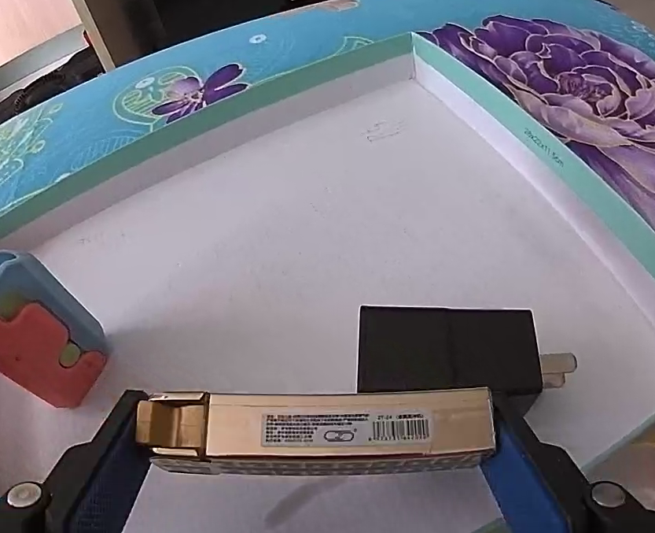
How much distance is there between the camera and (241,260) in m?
0.211

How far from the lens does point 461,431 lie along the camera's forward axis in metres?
0.097

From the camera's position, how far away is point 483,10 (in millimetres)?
311

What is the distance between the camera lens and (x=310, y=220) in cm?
21.8

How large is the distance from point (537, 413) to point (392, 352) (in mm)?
62

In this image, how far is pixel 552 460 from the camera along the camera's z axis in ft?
0.264

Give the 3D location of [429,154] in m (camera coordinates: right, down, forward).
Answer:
(0.050, -0.055, 0.229)

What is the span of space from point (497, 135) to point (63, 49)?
159.9 centimetres

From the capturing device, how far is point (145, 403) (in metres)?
0.101

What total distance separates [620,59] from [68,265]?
1.186 ft

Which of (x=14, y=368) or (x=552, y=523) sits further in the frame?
(x=14, y=368)

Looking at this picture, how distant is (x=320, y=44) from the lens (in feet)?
1.017

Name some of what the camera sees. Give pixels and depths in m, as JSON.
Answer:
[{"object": "gold box", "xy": [336, 424], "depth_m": 0.098}, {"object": "coral case", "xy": [25, 343], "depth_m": 0.153}]

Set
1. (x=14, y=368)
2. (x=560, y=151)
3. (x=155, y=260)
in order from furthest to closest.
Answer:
1. (x=155, y=260)
2. (x=560, y=151)
3. (x=14, y=368)

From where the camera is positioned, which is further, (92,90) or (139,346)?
(92,90)

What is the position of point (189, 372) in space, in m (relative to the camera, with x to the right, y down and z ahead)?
(-0.054, 0.042, 0.181)

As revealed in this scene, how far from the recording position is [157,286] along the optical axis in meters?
0.212

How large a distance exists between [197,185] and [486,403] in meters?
0.195
